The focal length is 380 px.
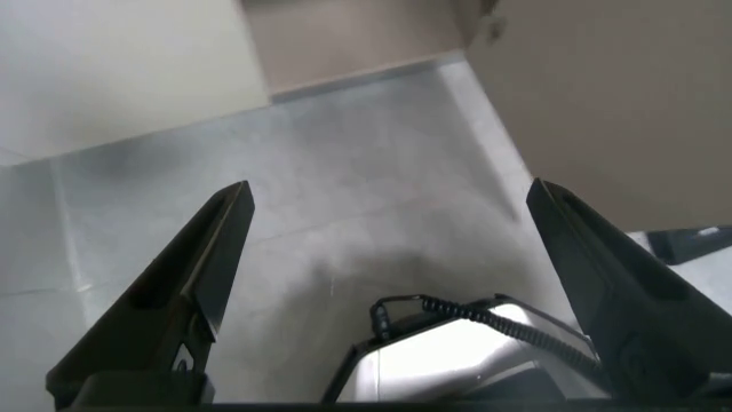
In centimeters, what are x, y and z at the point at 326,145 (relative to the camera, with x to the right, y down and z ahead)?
(-7.6, -13.6, 76.3)

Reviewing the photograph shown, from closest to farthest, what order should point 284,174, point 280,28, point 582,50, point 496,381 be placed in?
point 582,50, point 496,381, point 280,28, point 284,174

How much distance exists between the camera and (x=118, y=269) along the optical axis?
69.9cm

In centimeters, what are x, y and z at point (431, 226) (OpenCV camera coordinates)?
(14.4, 3.0, 77.1)

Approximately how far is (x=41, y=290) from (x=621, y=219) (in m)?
0.901

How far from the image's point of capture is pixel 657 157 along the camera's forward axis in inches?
16.57

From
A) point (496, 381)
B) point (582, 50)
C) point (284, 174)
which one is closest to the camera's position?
point (582, 50)

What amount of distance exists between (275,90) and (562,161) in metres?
0.479

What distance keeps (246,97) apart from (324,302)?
1.346 ft

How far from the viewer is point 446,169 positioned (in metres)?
0.785

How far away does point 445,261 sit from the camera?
766mm

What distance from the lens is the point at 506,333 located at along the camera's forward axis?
0.523 metres

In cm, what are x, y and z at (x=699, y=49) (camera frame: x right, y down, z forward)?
(33.0, -15.9, 35.1)

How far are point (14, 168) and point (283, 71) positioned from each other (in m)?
0.475

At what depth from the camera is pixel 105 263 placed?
2.283 ft

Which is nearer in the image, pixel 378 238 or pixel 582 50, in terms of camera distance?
pixel 582 50

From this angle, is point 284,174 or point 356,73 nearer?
point 356,73

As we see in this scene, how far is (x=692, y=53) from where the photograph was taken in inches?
14.07

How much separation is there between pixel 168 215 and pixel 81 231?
6.35 inches

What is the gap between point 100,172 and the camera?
70.4 cm

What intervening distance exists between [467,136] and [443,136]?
5.4 cm

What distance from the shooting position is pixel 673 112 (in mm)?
388

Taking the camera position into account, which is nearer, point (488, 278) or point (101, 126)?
point (101, 126)
